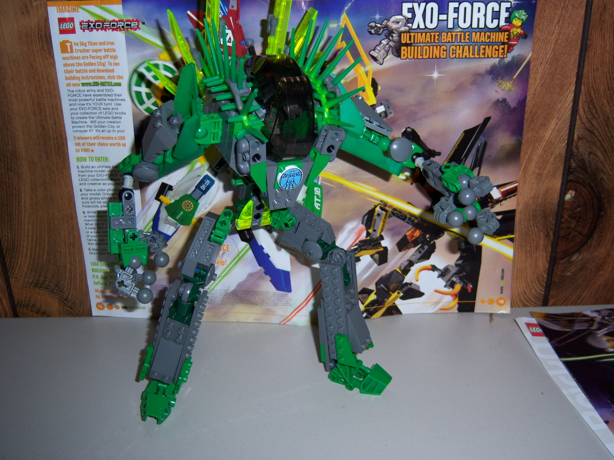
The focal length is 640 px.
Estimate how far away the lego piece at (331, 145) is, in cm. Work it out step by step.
Edge pixels: (337, 126), (322, 154)
Actual size ≈ 1.9 cm
Size in the image = √((337 - 322)² + (154 - 126)²) = 32 px
Depth = focal length · actual size / size in the image = 640 · 1.9 / 32 = 38.0 cm
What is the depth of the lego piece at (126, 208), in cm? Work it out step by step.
Edge pixels: (123, 187), (123, 229)
Actual size ≈ 2.6 cm
Size in the image = 229 - 187 = 42 px
Depth = focal length · actual size / size in the image = 640 · 2.6 / 42 = 39.6 cm
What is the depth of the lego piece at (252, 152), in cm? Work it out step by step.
Edge pixels: (247, 134), (247, 174)
Actual size ≈ 2.3 cm
Size in the image = 174 - 134 = 40 px
Depth = focal length · actual size / size in the image = 640 · 2.3 / 40 = 36.8 cm
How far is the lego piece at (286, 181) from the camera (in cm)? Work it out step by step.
Edge pixels: (288, 160), (288, 207)
Actual size ≈ 2.9 cm
Size in the image = 207 - 160 = 47 px
Depth = focal length · actual size / size in the image = 640 · 2.9 / 47 = 39.5 cm
